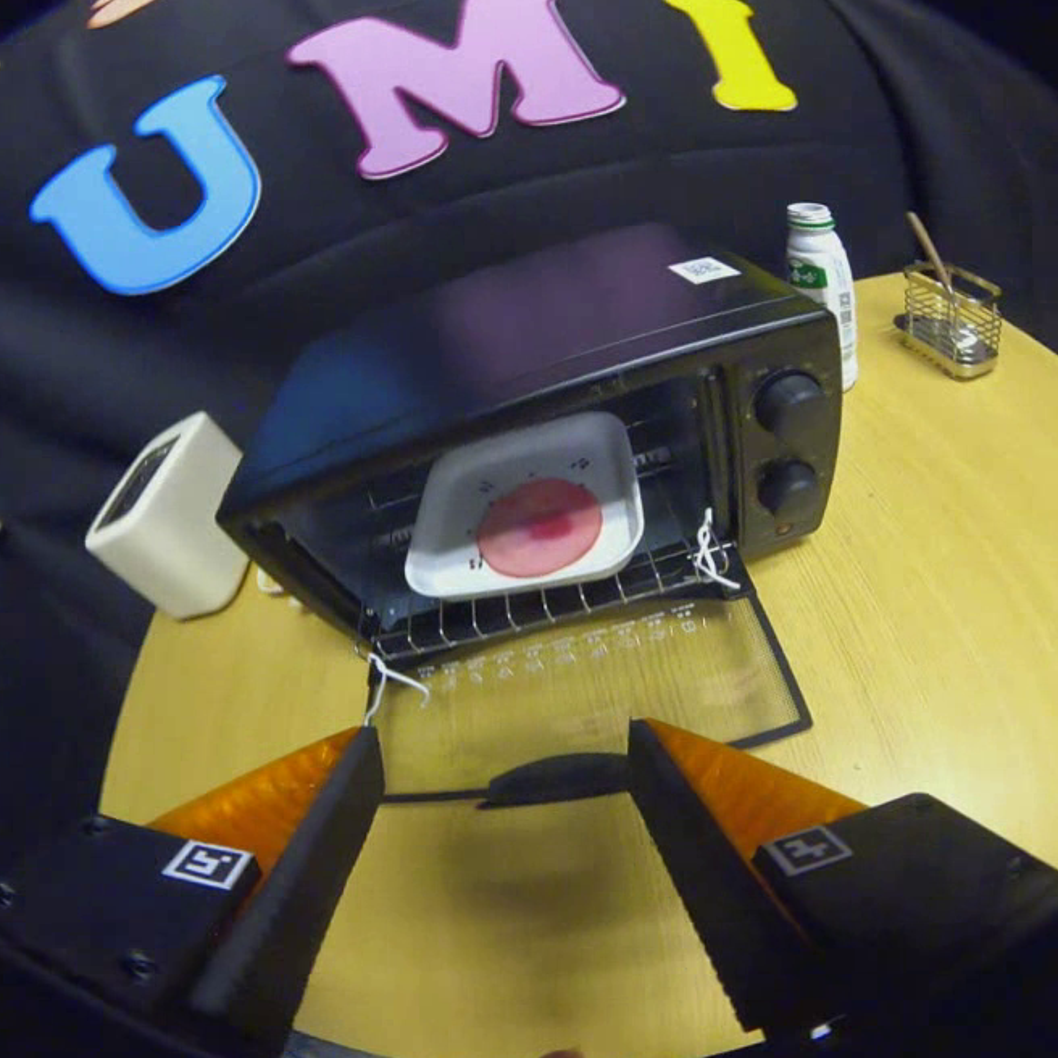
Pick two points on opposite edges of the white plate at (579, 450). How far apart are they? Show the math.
Physical size ≈ 14.3 cm
Edge pixels: (415, 525), (637, 488)
Size in the image = √((637 − 415)² + (525 − 488)²) = 225 px
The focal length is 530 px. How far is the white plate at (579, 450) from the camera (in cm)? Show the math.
Depth = focal length × physical size ÷ size in the image = 530 × 14.3 ÷ 225 = 33.7 cm
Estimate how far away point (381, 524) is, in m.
0.403
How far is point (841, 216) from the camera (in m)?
0.599
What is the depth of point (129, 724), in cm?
43.0
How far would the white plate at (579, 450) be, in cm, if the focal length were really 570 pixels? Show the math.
Depth = focal length × physical size ÷ size in the image = 570 × 14.3 ÷ 225 = 36.2 cm
